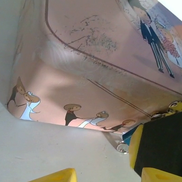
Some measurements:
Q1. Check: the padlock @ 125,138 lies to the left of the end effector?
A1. Nope

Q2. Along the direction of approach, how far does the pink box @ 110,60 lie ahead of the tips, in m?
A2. 0.046 m in the pointing direction.

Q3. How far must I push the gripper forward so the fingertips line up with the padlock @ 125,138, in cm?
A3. 9.2 cm.

